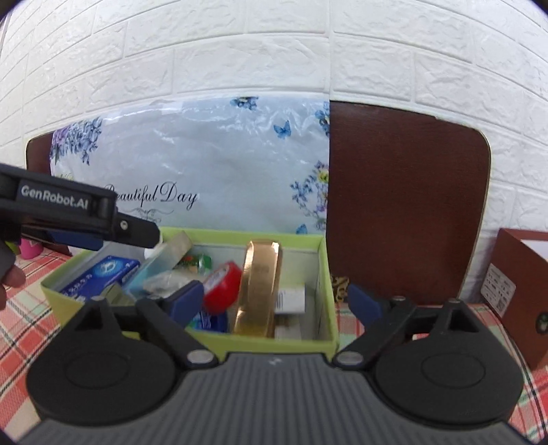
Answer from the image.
- depth from camera for the surface at (360,25)
Give it in inches.
- Approx. 8.7 inches.
- What distance is the surface at (451,143) from the camera at? Give it in inches.
- Approx. 9.1 inches.
- How much is the distance from the surface at (168,429) to the surface at (478,291)? Give it in inches.
- Approx. 16.7 inches.
